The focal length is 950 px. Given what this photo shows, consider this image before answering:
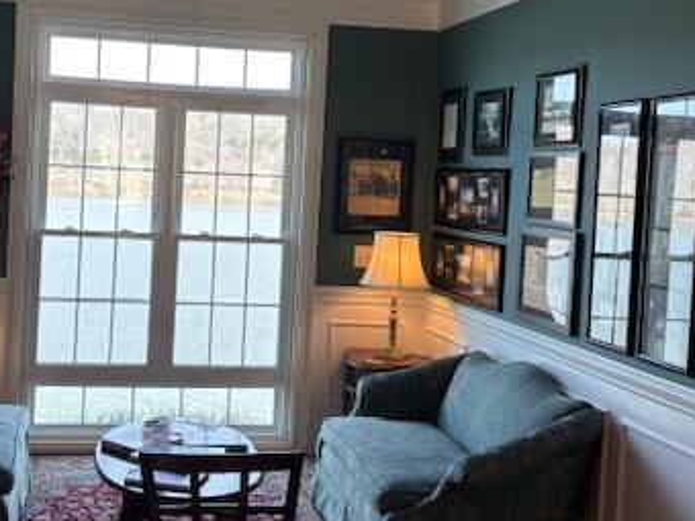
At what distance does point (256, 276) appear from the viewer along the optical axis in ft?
18.4

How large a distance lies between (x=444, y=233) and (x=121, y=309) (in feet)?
6.20

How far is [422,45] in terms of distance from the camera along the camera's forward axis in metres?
5.63

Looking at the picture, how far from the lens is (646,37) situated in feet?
12.0

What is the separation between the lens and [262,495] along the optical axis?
15.8ft

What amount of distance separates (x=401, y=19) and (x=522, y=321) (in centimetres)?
203

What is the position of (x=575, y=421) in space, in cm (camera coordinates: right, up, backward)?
(83, -59, -369)

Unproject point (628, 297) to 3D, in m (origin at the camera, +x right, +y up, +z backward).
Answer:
(1.04, -0.13, -3.71)

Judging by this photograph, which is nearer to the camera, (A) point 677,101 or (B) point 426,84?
(A) point 677,101

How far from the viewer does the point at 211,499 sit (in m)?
3.23

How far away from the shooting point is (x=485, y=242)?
4917 millimetres

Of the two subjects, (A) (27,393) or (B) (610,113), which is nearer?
(B) (610,113)

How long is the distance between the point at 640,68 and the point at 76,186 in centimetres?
310

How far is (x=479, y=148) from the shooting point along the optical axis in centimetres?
505

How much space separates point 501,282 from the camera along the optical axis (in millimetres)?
4732

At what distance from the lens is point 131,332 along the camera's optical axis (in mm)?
5442

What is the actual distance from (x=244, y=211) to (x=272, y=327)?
2.34 feet

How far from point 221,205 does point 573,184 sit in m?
2.17

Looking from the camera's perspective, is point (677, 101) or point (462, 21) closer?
point (677, 101)

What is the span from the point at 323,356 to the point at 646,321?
7.84 feet

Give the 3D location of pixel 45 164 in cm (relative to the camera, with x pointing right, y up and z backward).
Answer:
(-170, 54, -522)
